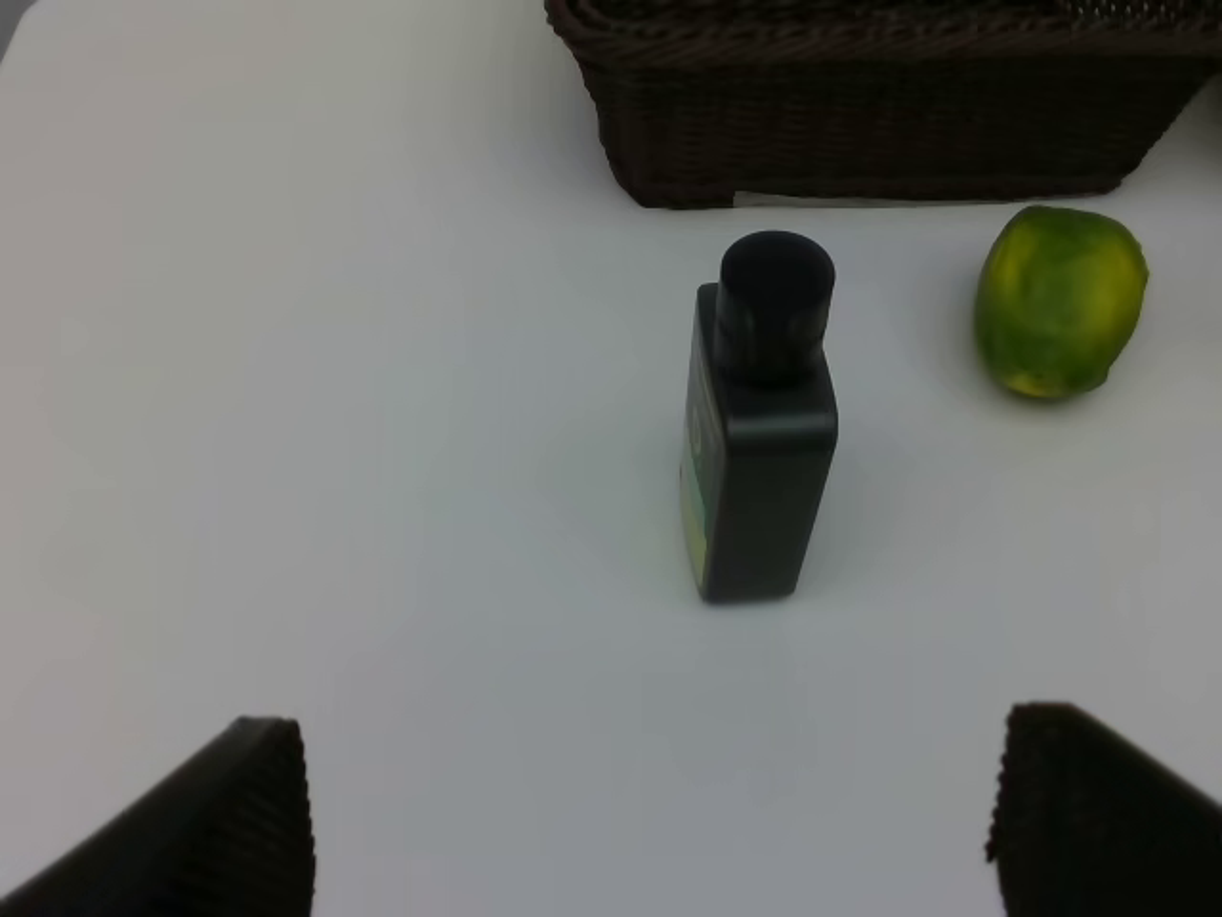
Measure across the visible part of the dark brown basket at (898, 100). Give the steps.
Physical size ≈ 24.3 cm
Edge pixels: (596, 104), (1184, 104)
Size in the image = 1184 − 596 = 588 px
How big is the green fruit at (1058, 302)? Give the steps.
Physical size ≈ 7.7 cm
Edge pixels: (1038, 395), (1079, 211)
Size in the image = √((1079 − 1038)² + (395 − 211)²) = 189 px
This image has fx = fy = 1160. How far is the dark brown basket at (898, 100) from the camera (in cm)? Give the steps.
Depth = focal length × physical size ÷ size in the image = 1160 × 24.3 ÷ 588 = 47.9 cm
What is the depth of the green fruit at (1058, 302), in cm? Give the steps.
Depth = focal length × physical size ÷ size in the image = 1160 × 7.7 ÷ 189 = 47.3 cm
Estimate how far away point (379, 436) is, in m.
0.454
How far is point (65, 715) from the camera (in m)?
0.384
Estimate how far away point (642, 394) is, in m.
0.470
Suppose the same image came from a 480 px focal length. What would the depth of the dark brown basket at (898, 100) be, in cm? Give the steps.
Depth = focal length × physical size ÷ size in the image = 480 × 24.3 ÷ 588 = 19.8 cm
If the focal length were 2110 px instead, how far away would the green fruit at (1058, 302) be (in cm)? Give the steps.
Depth = focal length × physical size ÷ size in the image = 2110 × 7.7 ÷ 189 = 86.0 cm
